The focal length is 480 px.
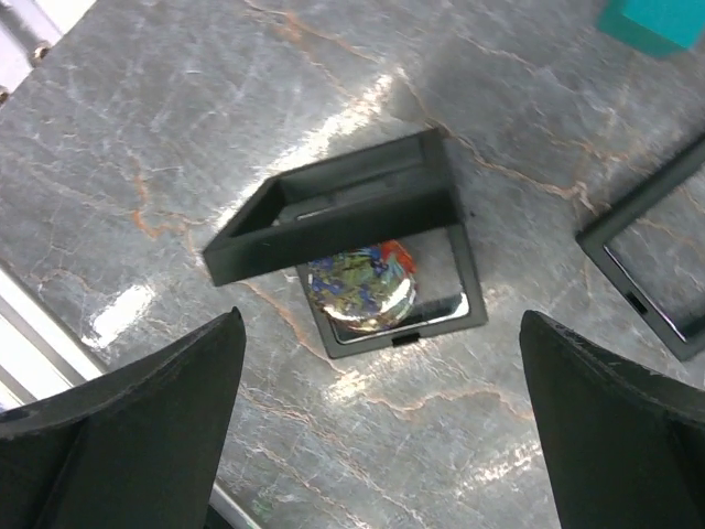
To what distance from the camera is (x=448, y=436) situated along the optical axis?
22.0 cm

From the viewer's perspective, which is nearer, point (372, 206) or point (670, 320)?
point (372, 206)

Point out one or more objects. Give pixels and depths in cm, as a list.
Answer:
- open black box (399, 331): 20.0 cm

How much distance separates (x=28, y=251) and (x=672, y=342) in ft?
0.914

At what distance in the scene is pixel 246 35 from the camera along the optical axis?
0.179 metres

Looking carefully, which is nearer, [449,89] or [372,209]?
[372,209]

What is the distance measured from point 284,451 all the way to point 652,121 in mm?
215

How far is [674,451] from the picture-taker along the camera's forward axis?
66mm

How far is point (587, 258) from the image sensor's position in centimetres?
18.5

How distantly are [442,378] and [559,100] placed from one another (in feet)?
0.406

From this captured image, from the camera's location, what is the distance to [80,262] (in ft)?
0.720

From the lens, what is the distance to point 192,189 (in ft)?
0.659

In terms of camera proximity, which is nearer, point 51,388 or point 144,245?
point 144,245

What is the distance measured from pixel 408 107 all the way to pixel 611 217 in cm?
8.8

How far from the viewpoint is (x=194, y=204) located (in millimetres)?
203

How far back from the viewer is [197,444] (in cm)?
11.3

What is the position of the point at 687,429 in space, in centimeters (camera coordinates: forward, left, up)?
(6.4, -4.8, -2.3)

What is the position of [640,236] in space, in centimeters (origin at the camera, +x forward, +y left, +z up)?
(17.9, -11.4, 1.1)
